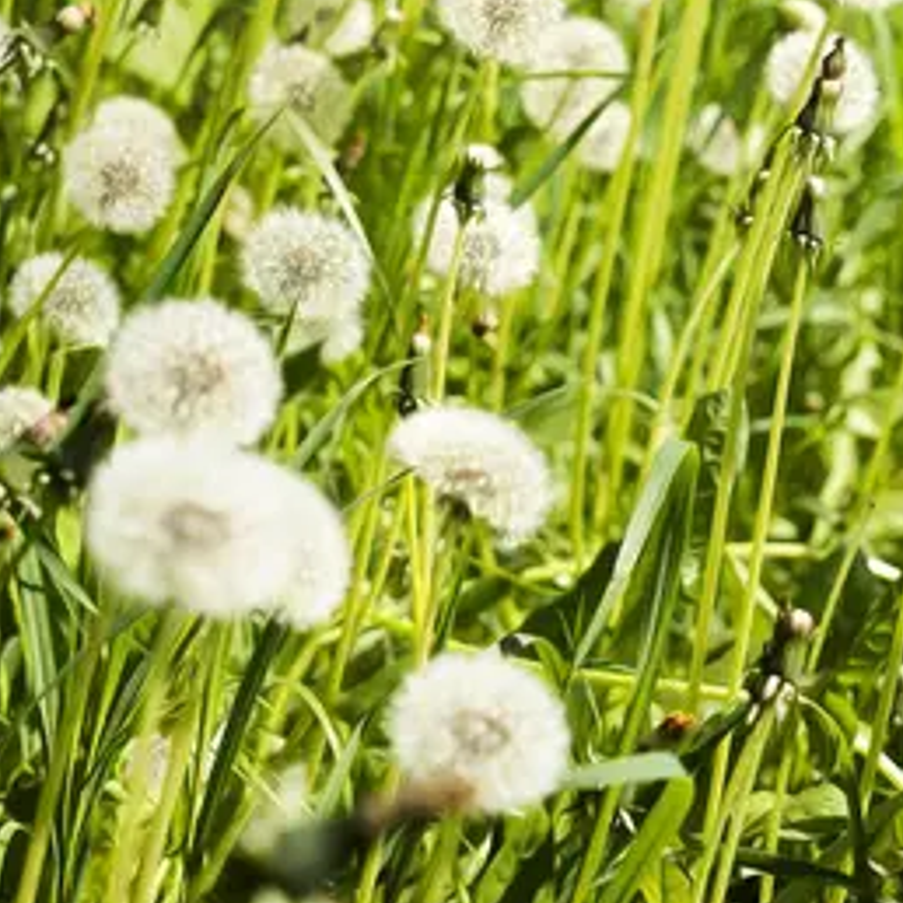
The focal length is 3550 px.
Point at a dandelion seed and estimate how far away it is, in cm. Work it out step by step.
Location: (194, 372)
Opposite edges: (110, 355), (281, 393)
Size in the image = √((281 − 110)² + (393 − 355)²) = 175 px
Actual size ≈ 4.2 cm
Depth = focal length × actual size / size in the image = 3550 × 4.2 / 175 = 85.2 cm
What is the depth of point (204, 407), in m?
0.847
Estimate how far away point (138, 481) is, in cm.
76.8
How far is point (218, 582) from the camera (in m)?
0.767
